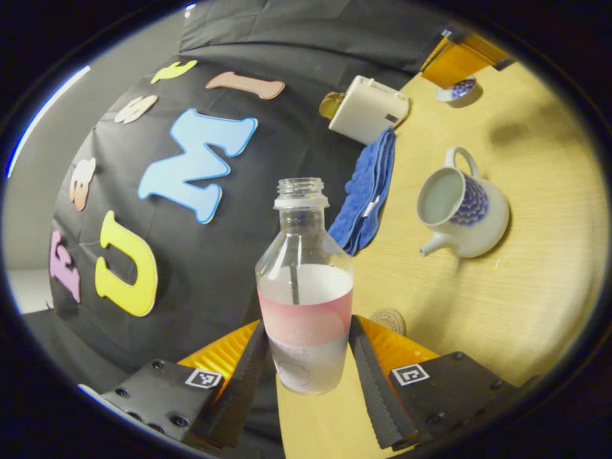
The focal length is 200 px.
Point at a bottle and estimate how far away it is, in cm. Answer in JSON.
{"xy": [305, 287], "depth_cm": 9.5}
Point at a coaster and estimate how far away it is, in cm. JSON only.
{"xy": [389, 319], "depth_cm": 22.6}
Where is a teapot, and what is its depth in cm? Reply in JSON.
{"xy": [463, 213], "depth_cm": 11.9}
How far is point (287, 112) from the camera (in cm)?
52.6
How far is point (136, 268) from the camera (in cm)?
46.3
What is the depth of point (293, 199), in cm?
9.9
